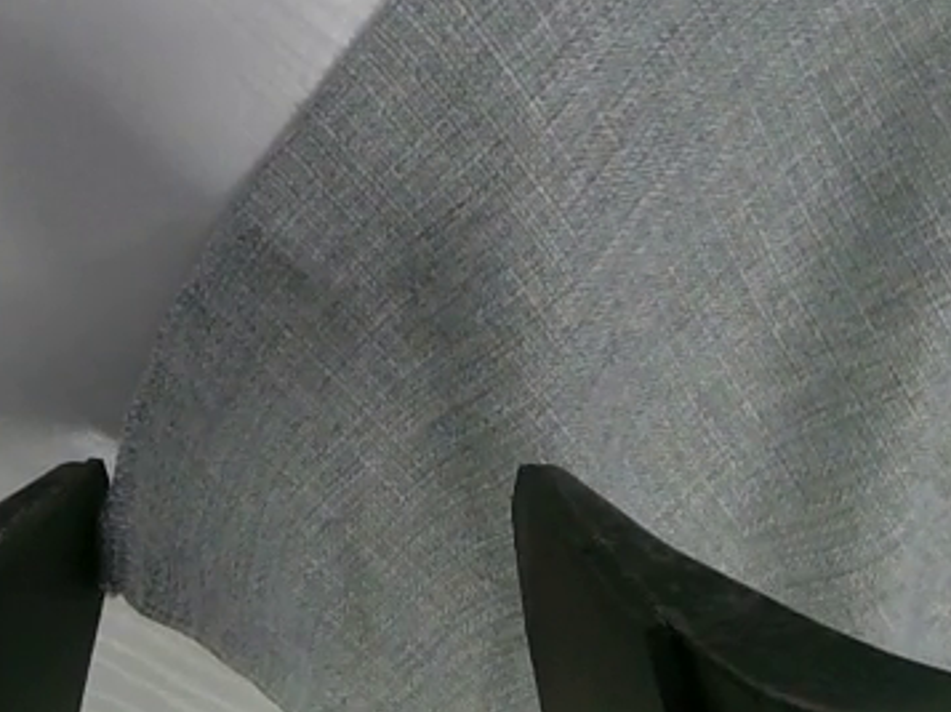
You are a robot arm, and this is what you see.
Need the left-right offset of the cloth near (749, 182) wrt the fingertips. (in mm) 73 to the right
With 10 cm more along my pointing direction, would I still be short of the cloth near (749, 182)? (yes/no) no
